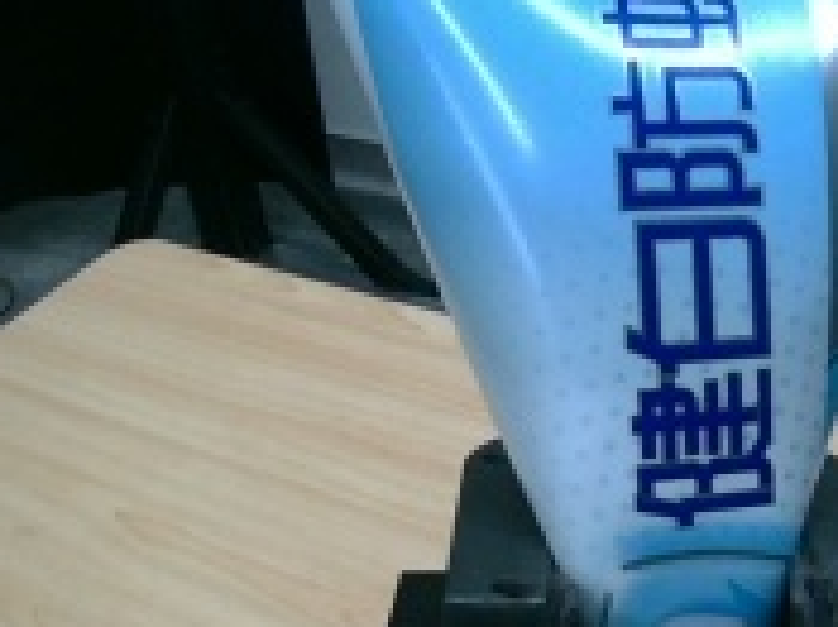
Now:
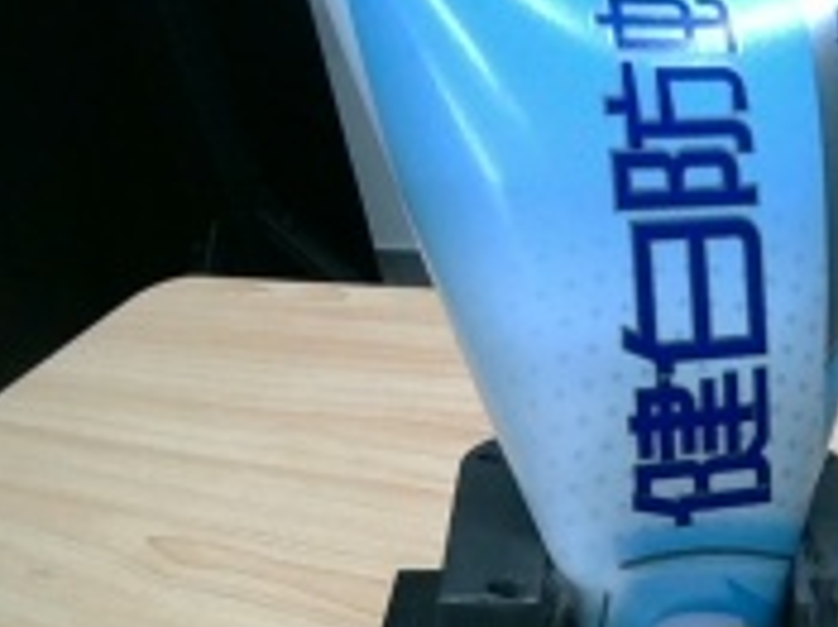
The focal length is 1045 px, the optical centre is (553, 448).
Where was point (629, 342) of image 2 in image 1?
moved
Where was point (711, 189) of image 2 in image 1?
moved
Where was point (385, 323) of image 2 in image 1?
[328, 324]
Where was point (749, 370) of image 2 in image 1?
moved
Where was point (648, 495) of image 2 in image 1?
moved
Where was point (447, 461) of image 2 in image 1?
[366, 475]
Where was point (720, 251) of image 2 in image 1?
moved
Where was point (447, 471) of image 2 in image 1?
[365, 485]
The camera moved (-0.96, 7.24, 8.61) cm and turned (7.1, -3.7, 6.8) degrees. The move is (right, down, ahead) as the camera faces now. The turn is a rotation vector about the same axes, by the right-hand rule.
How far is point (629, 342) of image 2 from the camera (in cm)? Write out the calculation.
Match in image 1: it moved, so can't triangulate
Depth: about 7.5 cm
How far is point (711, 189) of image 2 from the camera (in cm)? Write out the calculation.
Match in image 1: it moved, so can't triangulate
Depth: about 7.2 cm
